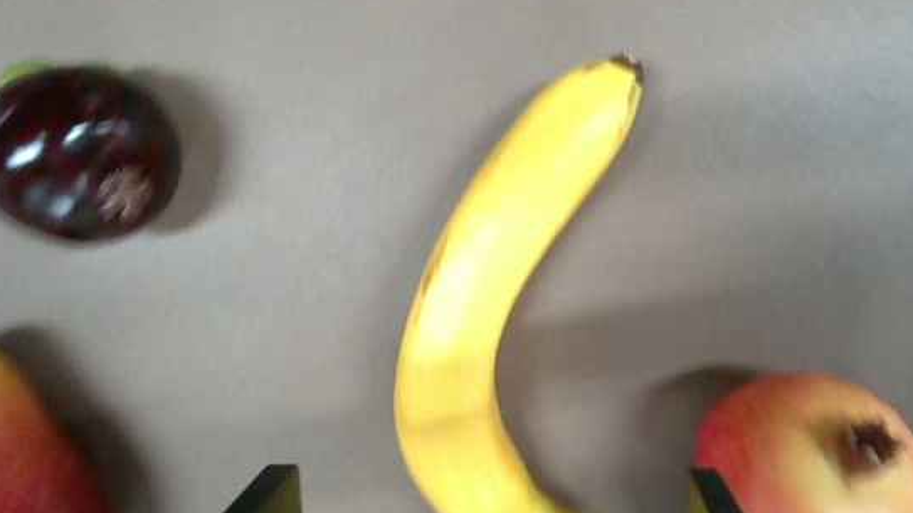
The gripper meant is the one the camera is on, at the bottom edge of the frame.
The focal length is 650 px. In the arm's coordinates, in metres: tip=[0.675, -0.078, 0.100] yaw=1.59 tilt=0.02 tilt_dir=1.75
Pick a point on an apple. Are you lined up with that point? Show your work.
Apple: pixel (821, 463)
Spot straight below the gripper: (502, 406)
Offset right in the picture ~ 0.100 m
Offset up in the picture ~ -0.007 m
Picture right, in the arm's axes = (cos(yaw), sin(yaw)) = (cos(1.59), sin(1.59)) = (-0.019, 1.000)
Picture up, in the arm's axes = (-sin(yaw), cos(yaw)) = (-1.000, -0.019)
Move = offset right * picture right + offset up * picture up = 0.100 * (-0.019, 1.000) + (-0.007) * (-1.000, -0.019) = (0.005, 0.100) m
Goal = tip + move = (0.675, -0.078) + (0.005, 0.100) = (0.680, 0.022) m
Length of the move = sqrt(0.005**2 + 0.100**2) = 0.100 m
Lined up (within 0.02 m)? 0.100 >= 0.02, so no
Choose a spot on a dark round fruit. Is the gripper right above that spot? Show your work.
Dark round fruit: pixel (84, 148)
Spot straight below the gripper: (502, 406)
Offset right in the picture ~ -0.129 m
Offset up in the picture ~ 0.094 m
Picture right, in the arm's axes = (cos(yaw), sin(yaw)) = (cos(1.59), sin(1.59)) = (-0.019, 1.000)
Picture up, in the arm's axes = (-sin(yaw), cos(yaw)) = (-1.000, -0.019)
Move = offset right * picture right + offset up * picture up = -0.129 * (-0.019, 1.000) + 0.094 * (-1.000, -0.019) = (-0.092, -0.131) m
Goal = tip + move = (0.675, -0.078) + (-0.092, -0.131) = (0.583, -0.209) m
Length of the move = sqrt((-0.092)**2 + (-0.131)**2) = 0.160 m
Lined up (within 0.02 m)? 0.160 >= 0.02, so no
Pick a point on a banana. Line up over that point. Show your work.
Banana: pixel (525, 190)
Spot straight below the gripper: (502, 406)
Offset right in the picture ~ 0.011 m
Offset up in the picture ~ 0.079 m
Picture right, in the arm's axes = (cos(yaw), sin(yaw)) = (cos(1.59), sin(1.59)) = (-0.019, 1.000)
Picture up, in the arm's axes = (-sin(yaw), cos(yaw)) = (-1.000, -0.019)
Move = offset right * picture right + offset up * picture up = 0.011 * (-0.019, 1.000) + 0.079 * (-1.000, -0.019) = (-0.079, 0.009) m
Goal = tip + move = (0.675, -0.078) + (-0.079, 0.009) = (0.596, -0.069) m
Length of the move = sqrt((-0.079)**2 + 0.009**2) = 0.080 m
Lined up before the move (within 0.02 m)? 0.080 >= 0.02, so no
